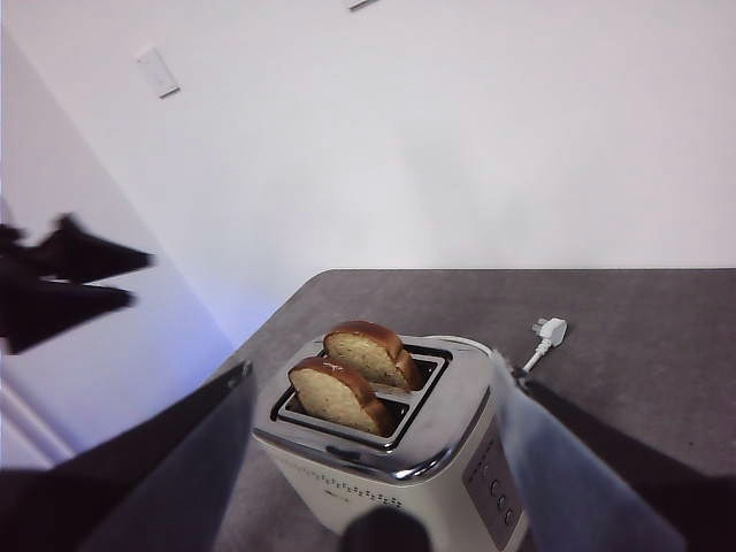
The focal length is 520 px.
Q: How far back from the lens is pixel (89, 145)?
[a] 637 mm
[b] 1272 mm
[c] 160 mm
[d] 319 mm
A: b
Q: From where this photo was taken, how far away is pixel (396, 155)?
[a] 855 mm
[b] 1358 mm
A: a
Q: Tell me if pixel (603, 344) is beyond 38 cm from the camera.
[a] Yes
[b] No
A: a
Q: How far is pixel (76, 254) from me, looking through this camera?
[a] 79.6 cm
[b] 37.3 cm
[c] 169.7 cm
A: b
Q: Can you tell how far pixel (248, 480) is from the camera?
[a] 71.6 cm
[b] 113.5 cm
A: a
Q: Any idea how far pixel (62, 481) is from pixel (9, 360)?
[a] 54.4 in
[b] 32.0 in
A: a
